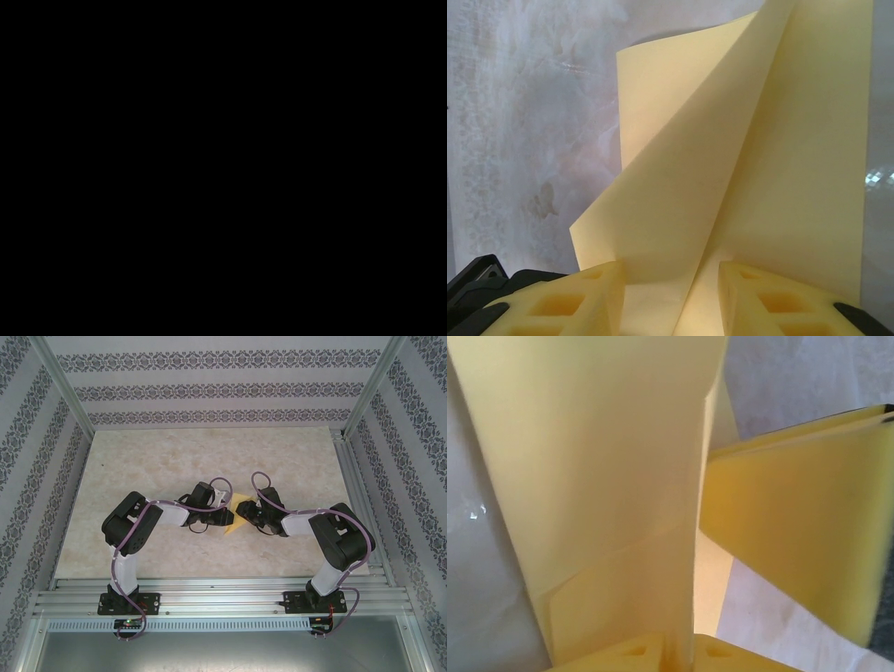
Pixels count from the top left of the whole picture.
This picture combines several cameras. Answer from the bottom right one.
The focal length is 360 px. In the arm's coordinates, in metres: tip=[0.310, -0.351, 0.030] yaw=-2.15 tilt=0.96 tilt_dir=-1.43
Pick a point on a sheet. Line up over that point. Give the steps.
Sheet: at (598, 432)
Going straight down, the gripper lands at: (649, 643)
Error right in the picture ≈ -0.019 m
Error up in the picture ≈ 0.055 m
Picture right, in the arm's axes = (cos(yaw), sin(yaw)) = (cos(-2.15), sin(-2.15)) = (-0.547, -0.837)
Picture up, in the arm's axes = (-sin(yaw), cos(yaw)) = (0.837, -0.547)
Move = error right × picture right + error up × picture up = -0.019 × (-0.547, -0.837) + 0.055 × (0.837, -0.547) = (0.056, -0.014) m
Goal = tip + move = (0.310, -0.351) + (0.056, -0.014) = (0.366, -0.365) m
Distance to move = √(0.056² + (-0.014)²) = 0.058 m
Lined up before moving (within 0.02 m)? 0.058 ≥ 0.02, so no
